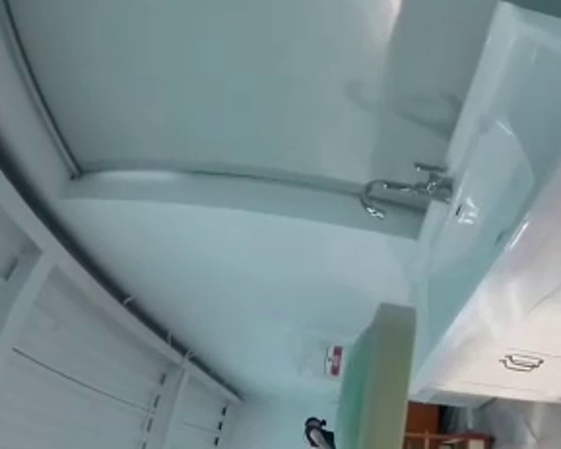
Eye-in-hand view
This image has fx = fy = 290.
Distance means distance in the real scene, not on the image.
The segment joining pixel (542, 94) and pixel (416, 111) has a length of 20.3 inches.
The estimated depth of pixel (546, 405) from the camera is 29.6 inches.
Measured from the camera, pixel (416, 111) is 33.5 inches away.
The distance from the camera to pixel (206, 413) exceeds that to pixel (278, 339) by 58.5 inches.
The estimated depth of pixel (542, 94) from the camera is 13.8 inches.
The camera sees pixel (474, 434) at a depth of 45.2 inches.
